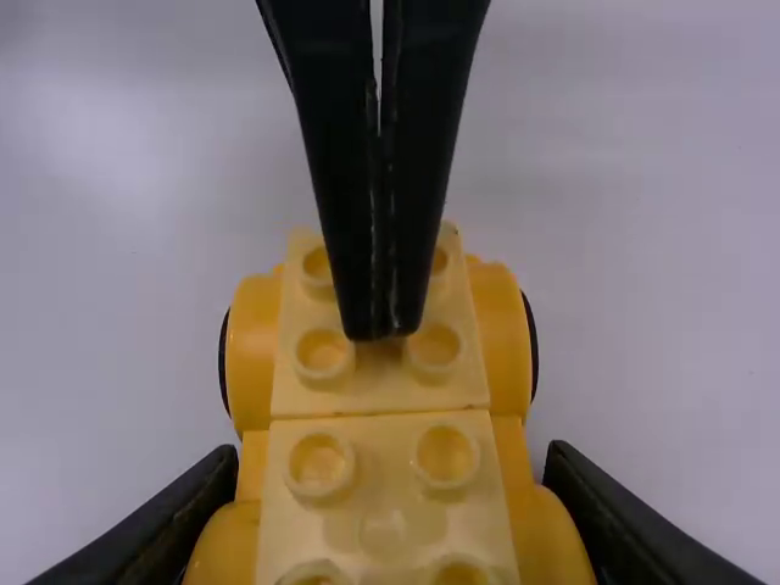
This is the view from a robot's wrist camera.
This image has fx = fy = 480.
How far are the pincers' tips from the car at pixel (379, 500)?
3.8 cm
